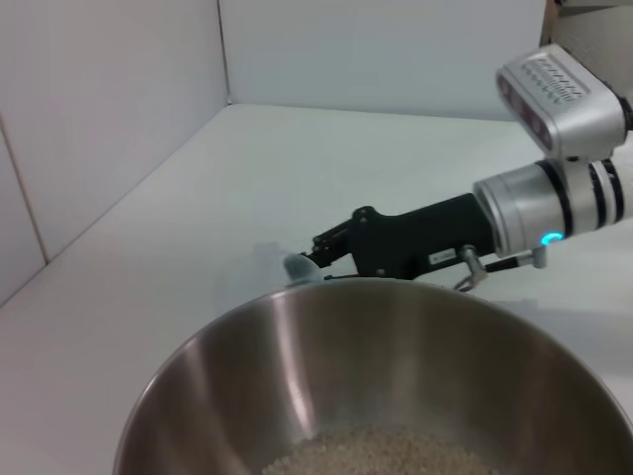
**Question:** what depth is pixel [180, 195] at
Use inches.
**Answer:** about 24.8 inches

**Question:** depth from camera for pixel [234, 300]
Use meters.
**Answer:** about 0.481 meters

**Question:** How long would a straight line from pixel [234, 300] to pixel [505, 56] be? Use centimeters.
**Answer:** about 46.8 centimeters

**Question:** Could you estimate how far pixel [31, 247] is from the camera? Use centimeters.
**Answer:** about 50.9 centimeters

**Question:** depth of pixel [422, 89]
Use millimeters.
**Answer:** about 772 millimeters

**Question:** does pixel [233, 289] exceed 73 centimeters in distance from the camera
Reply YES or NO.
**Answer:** NO

